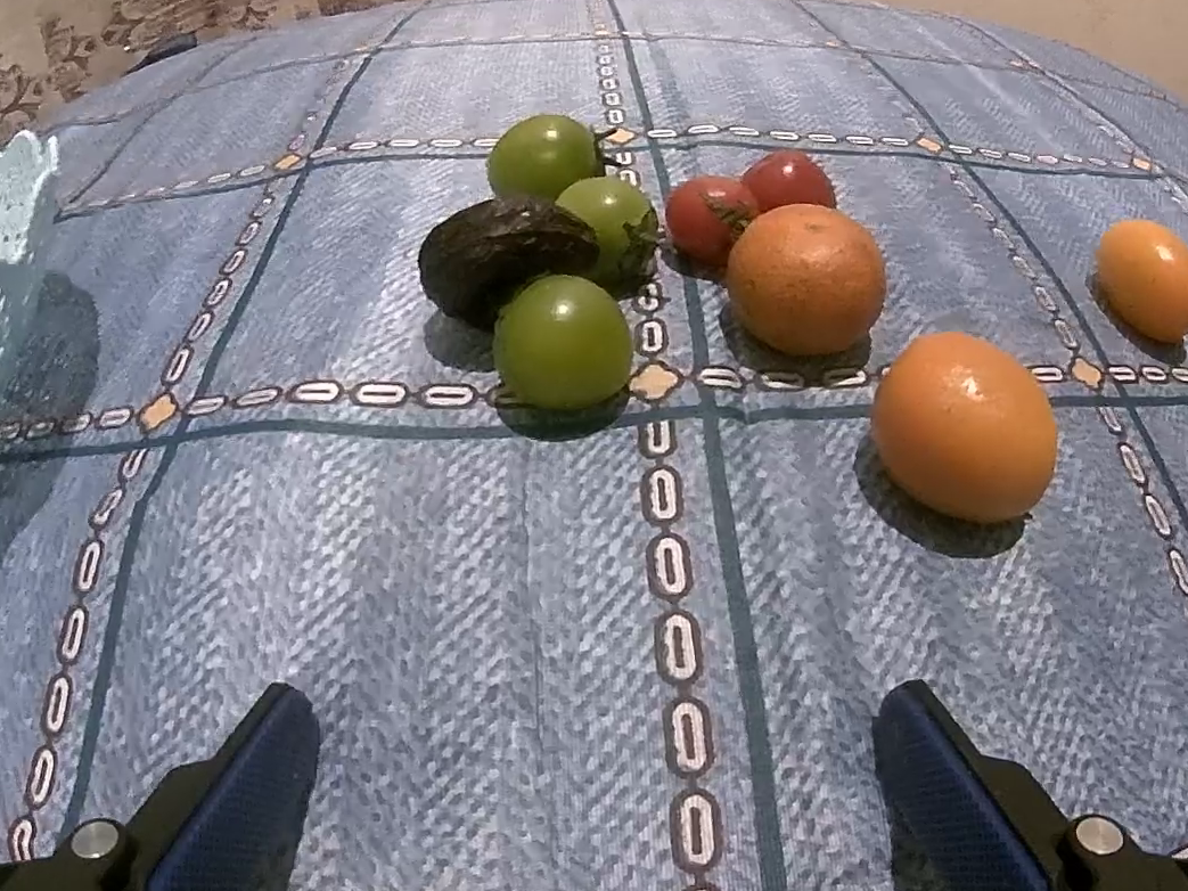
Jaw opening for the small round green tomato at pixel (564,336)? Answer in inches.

It measures about 1.1 inches.

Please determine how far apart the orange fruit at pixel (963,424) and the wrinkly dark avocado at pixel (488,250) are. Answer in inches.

Around 4.1 inches.

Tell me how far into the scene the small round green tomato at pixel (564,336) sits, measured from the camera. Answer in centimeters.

14.0 centimeters from the camera.

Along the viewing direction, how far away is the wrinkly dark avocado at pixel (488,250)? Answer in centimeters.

It's roughly 14.5 centimeters from the lens.

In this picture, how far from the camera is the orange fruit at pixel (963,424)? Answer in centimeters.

Close to 11.9 centimeters.

